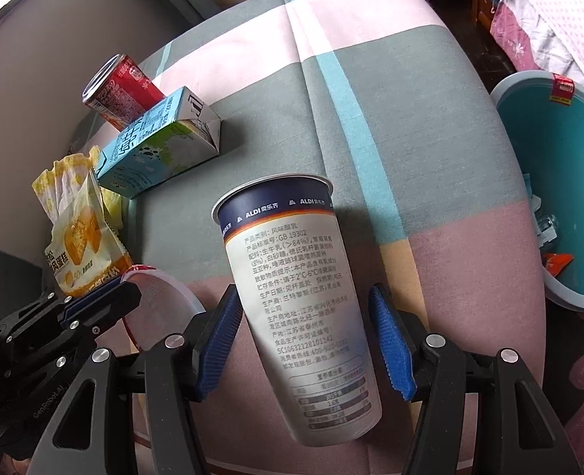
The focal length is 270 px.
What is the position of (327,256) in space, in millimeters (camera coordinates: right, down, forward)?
(13, 7, 98)

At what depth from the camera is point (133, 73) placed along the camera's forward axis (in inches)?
6.30

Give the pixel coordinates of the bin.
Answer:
(579, 187)

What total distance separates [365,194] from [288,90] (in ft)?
0.342

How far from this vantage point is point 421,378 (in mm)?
64

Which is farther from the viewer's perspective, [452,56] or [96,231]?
[96,231]

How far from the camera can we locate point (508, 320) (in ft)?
0.304

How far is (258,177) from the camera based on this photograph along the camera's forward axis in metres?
0.168

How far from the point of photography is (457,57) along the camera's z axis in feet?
0.422

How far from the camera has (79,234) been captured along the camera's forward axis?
19.7 cm

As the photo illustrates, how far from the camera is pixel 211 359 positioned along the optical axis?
78 mm

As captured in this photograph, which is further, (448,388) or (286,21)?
(286,21)

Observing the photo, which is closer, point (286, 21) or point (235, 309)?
point (235, 309)

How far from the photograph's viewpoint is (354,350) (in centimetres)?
9.3

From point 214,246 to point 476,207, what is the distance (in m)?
0.157

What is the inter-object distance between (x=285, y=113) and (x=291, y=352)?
0.500 ft

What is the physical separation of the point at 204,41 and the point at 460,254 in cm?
36.2

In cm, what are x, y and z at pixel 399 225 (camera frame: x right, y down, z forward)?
(5.4, -0.6, 12.6)
